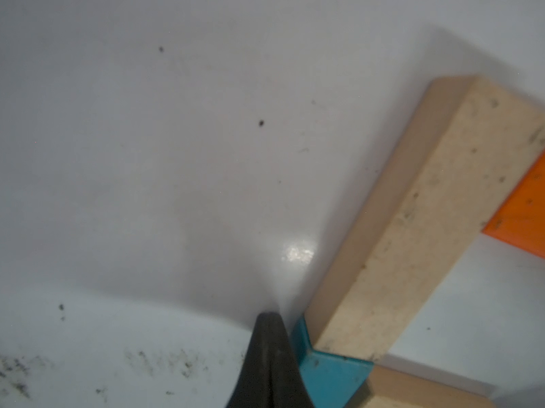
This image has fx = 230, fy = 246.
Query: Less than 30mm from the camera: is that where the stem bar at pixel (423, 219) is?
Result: No
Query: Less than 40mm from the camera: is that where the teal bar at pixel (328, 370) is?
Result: No
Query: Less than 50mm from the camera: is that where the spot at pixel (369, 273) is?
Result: No
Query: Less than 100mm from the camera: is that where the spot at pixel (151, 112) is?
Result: Yes
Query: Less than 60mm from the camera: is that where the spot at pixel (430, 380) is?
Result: No
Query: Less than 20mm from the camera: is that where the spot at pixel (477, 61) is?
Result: No
